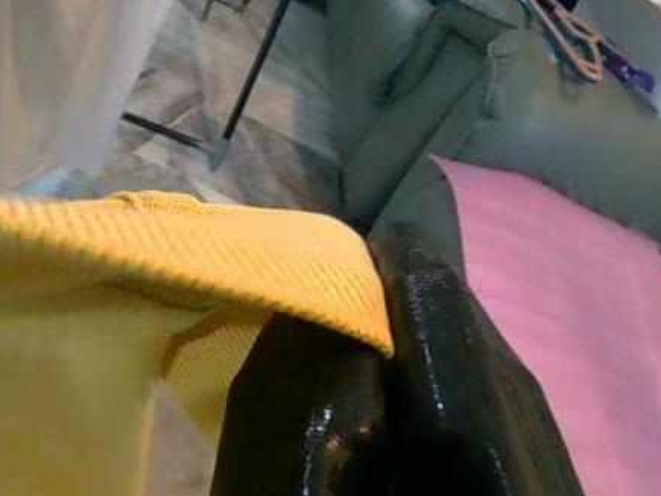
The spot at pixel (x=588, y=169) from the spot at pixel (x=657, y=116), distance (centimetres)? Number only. 16.0
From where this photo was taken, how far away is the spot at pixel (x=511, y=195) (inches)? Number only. 32.5
